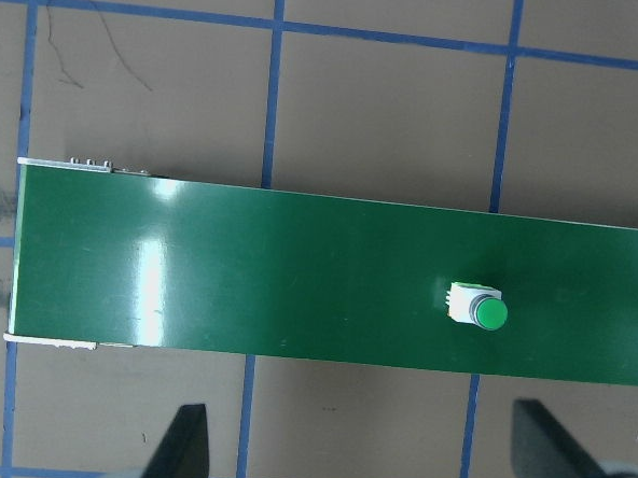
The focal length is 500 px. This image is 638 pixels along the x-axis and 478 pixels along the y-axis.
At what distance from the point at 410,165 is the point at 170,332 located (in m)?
0.28

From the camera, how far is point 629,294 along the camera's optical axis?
1.525 ft

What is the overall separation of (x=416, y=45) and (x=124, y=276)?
36.3 centimetres

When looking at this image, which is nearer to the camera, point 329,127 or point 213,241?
point 213,241

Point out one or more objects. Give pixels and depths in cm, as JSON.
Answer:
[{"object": "button", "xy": [477, 308], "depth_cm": 40.6}]

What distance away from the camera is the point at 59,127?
1.616ft

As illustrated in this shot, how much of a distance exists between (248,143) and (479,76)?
249 mm

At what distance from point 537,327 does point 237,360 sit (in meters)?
0.29

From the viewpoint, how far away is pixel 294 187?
0.51m

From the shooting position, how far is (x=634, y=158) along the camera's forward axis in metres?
0.53

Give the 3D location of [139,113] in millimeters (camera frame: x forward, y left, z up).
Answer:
(496, 179, 126)

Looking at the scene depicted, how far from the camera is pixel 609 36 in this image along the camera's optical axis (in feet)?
1.71

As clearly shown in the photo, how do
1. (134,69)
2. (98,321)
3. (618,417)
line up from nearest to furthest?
(98,321) < (134,69) < (618,417)

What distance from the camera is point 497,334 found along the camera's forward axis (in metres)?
0.46

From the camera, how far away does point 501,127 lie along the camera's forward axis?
0.52m

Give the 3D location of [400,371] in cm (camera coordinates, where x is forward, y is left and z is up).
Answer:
(52.9, -8.6, -14.1)

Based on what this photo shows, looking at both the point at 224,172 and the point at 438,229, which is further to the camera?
the point at 224,172

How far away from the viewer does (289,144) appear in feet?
1.66
